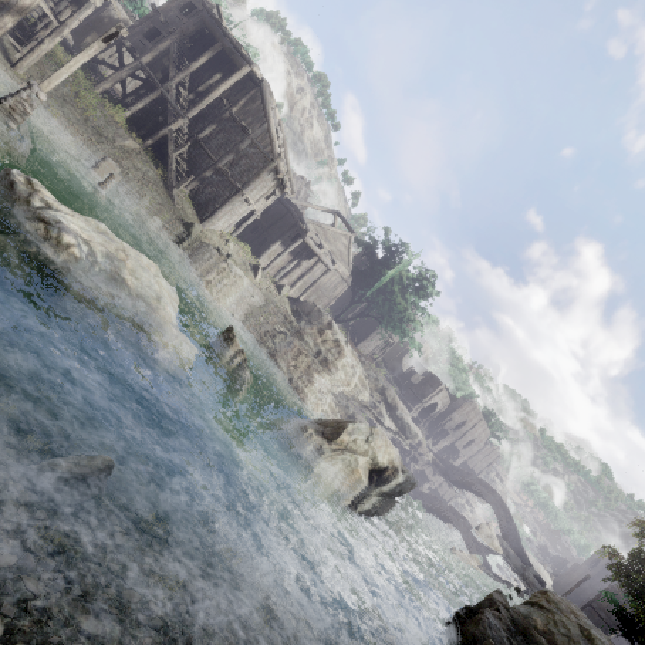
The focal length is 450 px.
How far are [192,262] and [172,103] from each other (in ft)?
35.9

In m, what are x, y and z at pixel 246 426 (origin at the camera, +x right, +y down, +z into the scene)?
(-2.78, 3.89, 16.93)

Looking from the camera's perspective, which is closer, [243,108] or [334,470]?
[334,470]

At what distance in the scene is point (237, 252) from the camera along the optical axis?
3402cm

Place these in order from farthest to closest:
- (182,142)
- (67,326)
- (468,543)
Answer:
(468,543)
(182,142)
(67,326)

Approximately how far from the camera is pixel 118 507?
285 inches

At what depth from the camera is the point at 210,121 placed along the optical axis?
3160cm

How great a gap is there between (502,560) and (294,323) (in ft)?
115

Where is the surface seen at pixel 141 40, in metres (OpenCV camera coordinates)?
(-11.45, -17.92, 30.16)

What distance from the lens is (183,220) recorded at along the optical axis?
28.9 meters

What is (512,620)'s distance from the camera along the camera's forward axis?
51.1 ft

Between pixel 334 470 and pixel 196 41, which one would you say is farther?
pixel 196 41

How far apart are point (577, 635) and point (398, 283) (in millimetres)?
38297

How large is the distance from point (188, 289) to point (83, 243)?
1105 cm

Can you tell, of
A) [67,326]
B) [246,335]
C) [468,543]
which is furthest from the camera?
[468,543]

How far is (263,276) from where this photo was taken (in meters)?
36.5

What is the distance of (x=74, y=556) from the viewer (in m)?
5.57

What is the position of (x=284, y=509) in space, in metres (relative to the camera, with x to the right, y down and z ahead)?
(-1.14, 5.79, 13.99)

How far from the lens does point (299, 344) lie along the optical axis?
119 feet

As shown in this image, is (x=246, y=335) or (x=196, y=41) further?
(x=196, y=41)

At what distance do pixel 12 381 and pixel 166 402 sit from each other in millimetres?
5034

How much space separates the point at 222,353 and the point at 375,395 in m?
30.9

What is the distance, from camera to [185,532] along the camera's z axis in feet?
26.7
